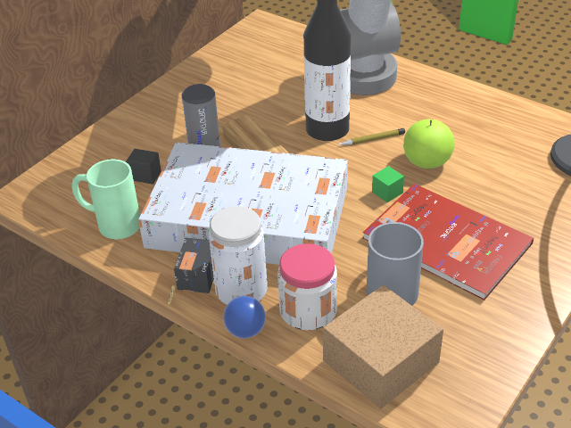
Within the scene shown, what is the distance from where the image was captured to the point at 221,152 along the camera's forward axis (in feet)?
4.623

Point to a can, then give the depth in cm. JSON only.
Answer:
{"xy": [201, 115], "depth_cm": 140.3}

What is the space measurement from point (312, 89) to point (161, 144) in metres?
0.280

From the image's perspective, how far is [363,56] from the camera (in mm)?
1583

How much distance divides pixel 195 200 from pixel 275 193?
118mm

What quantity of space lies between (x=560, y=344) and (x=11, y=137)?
131.6cm

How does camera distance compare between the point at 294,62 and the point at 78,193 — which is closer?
the point at 78,193

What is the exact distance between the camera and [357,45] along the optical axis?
5.089 feet

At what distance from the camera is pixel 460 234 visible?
1.317 meters

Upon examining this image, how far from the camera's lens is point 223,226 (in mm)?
1172

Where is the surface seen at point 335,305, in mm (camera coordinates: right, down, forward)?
(67, 123, 1203)

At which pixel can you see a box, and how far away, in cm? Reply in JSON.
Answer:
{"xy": [194, 267], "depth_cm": 124.1}

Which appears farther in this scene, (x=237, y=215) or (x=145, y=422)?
(x=145, y=422)

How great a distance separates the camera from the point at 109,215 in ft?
4.337

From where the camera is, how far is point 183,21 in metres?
1.757

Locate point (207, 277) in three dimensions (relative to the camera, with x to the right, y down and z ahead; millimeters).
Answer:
(-109, 89, 1244)

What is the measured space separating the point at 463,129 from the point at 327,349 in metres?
0.561

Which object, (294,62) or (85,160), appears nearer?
(85,160)

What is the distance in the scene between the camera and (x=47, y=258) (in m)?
1.689
